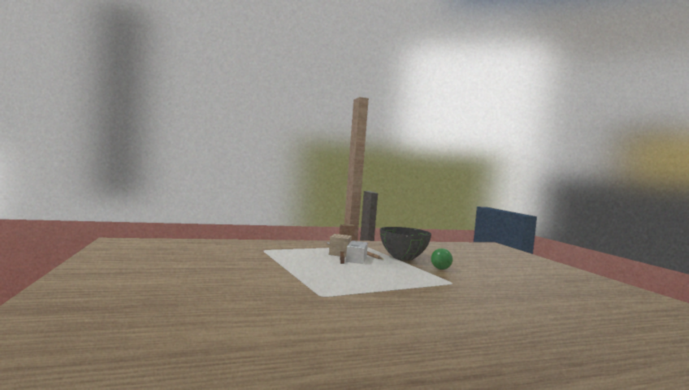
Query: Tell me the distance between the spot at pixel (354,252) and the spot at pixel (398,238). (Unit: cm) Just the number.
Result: 10.7
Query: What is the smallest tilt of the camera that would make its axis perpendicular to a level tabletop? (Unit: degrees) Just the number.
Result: 86
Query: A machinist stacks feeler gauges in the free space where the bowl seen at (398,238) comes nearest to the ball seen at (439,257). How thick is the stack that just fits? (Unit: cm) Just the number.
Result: 3.2
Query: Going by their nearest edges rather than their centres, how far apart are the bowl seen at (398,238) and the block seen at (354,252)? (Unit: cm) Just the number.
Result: 3.5
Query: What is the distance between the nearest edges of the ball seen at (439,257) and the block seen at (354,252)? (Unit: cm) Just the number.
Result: 14.4
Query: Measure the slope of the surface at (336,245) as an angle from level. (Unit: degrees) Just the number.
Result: 90
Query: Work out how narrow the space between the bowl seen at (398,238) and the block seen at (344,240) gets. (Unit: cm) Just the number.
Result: 6.9
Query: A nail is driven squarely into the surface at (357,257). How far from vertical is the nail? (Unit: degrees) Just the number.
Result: 90
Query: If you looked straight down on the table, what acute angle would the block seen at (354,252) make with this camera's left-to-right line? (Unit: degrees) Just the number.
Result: 80
